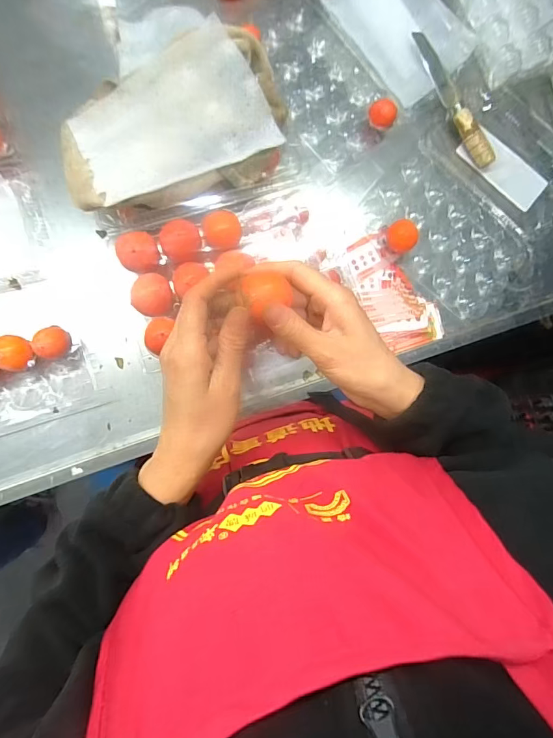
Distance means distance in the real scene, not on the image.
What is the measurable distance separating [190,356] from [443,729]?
0.241 meters

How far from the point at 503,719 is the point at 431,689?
23 mm

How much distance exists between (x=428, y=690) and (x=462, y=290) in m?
0.549

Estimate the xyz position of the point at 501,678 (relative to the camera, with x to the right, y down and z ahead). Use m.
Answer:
(0.081, 0.111, 0.155)

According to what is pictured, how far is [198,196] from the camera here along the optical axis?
1.573 ft

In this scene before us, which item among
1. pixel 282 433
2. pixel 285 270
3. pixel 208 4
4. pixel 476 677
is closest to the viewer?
pixel 476 677

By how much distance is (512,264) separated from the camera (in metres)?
0.620

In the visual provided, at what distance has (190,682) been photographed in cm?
16.4

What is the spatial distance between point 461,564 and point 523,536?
0.032 meters

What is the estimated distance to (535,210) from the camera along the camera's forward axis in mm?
643

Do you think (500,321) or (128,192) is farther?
(500,321)

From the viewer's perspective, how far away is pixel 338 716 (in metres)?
0.147

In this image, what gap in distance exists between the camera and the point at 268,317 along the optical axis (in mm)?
322

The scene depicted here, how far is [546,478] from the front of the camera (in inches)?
9.06

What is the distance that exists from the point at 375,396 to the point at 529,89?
67.5 cm

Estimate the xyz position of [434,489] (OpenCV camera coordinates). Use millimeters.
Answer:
(91, 69, 247)

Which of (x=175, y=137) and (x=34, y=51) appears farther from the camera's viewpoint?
(x=34, y=51)

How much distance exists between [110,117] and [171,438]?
0.363 metres

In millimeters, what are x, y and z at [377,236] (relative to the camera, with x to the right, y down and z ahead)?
(141, -186, 605)

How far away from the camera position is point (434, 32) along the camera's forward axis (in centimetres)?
59.5

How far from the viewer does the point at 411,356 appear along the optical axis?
23.33 inches

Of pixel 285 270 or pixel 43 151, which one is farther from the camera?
pixel 43 151

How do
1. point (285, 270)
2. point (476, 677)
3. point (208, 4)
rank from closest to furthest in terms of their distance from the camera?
point (476, 677), point (285, 270), point (208, 4)
